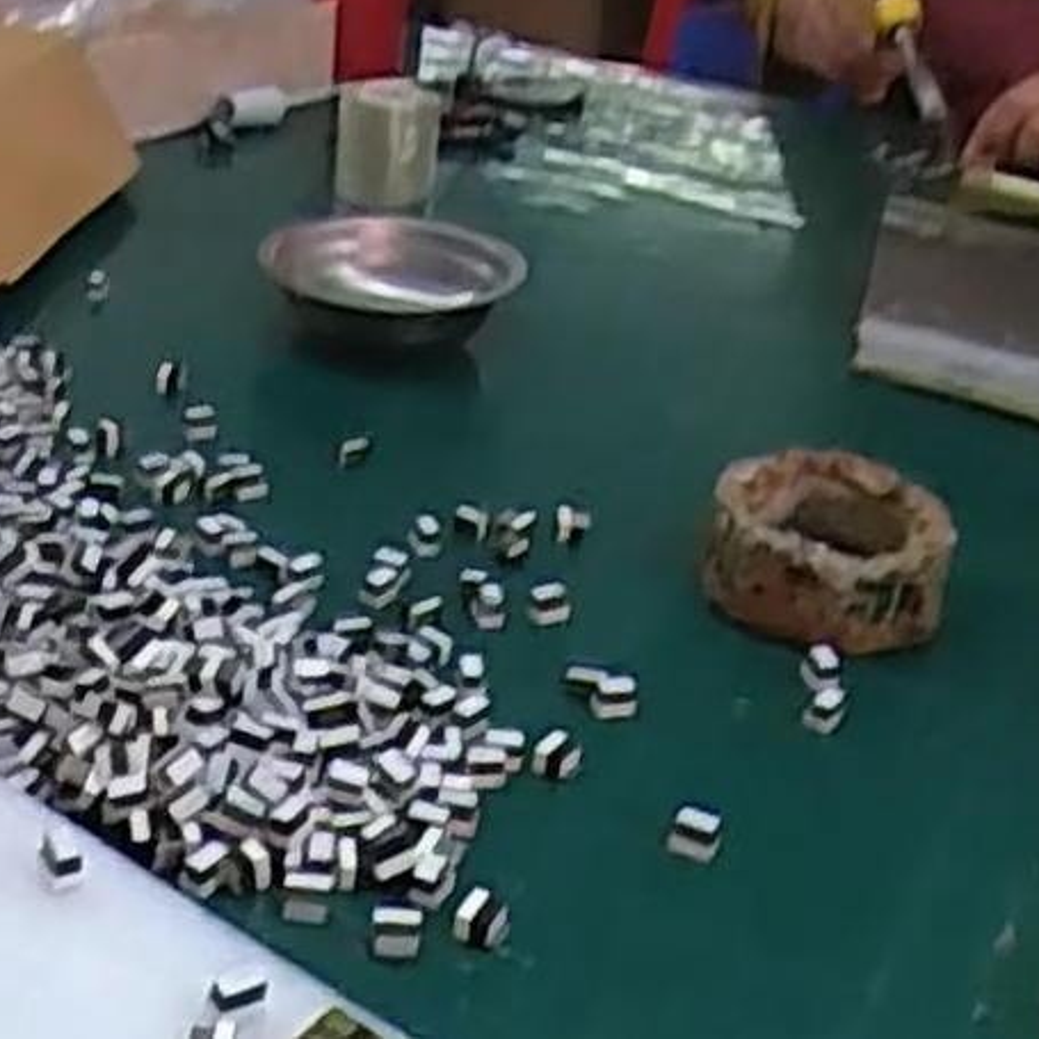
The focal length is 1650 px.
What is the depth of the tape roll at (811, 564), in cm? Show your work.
Opposite edges: (701, 551), (955, 551)
True span ≈ 9.5 cm
Apparent span = 955 − 701 = 254 px
Distance = focal length × true span / apparent span = 1650 × 9.5 / 254 = 61.7 cm
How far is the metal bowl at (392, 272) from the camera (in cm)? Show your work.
Opposite edges: (259, 264), (527, 264)
True span ≈ 13.7 cm
Apparent span = 527 − 259 = 268 px
Distance = focal length × true span / apparent span = 1650 × 13.7 / 268 = 84.3 cm
